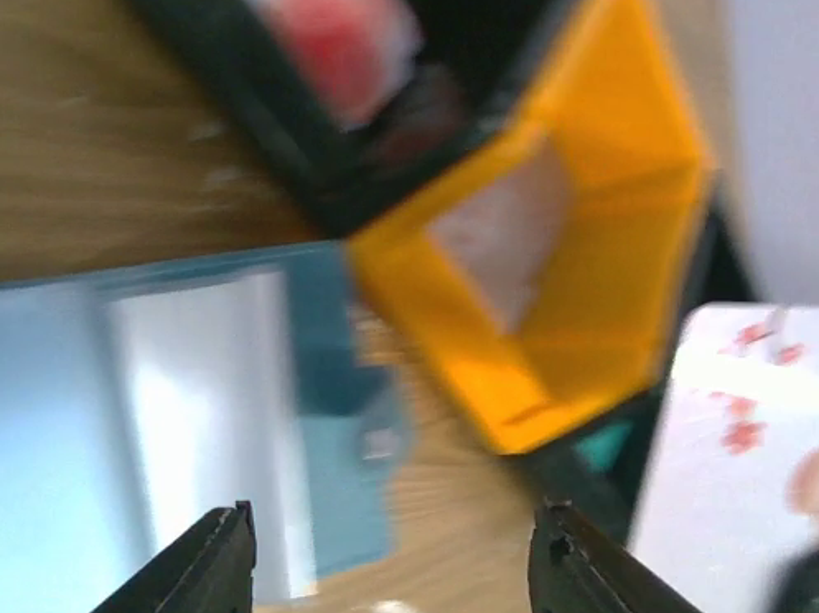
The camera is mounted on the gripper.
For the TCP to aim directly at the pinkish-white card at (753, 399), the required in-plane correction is 5.1 centimeters right and 2.3 centimeters up.
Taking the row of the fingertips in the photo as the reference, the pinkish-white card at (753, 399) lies above it.
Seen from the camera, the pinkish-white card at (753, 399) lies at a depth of 9.0 centimeters.
